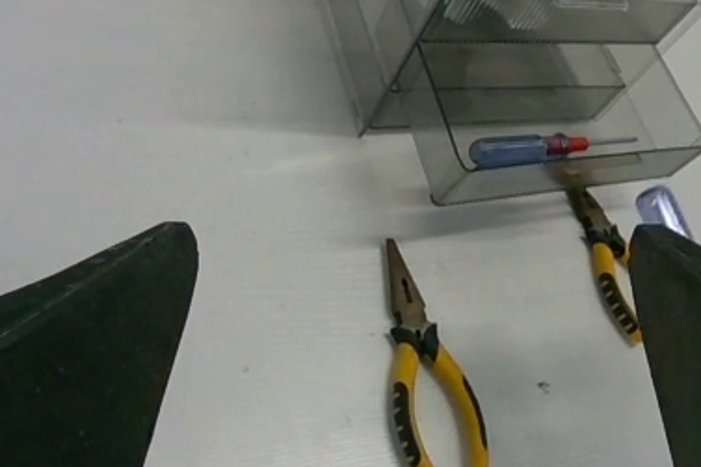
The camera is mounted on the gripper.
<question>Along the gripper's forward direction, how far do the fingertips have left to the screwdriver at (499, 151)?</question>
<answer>250 mm.</answer>
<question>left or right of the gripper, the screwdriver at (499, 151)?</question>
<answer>Right.</answer>
